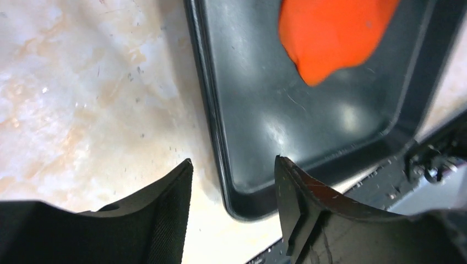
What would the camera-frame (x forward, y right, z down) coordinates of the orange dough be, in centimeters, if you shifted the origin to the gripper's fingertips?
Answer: (3.0, 7.2, -9.7)
